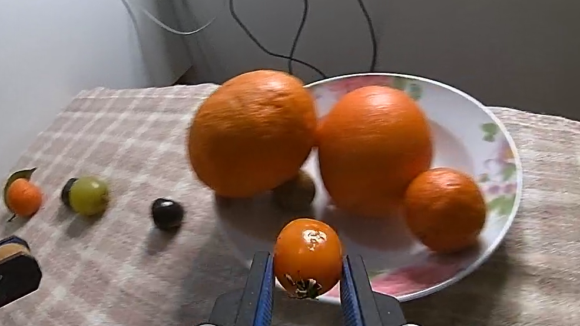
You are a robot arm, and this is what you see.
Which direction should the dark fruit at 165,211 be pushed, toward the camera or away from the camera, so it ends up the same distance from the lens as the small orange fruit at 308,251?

toward the camera

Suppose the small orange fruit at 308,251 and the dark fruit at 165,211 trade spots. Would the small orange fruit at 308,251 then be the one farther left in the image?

yes

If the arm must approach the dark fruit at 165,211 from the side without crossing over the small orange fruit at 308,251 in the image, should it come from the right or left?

left

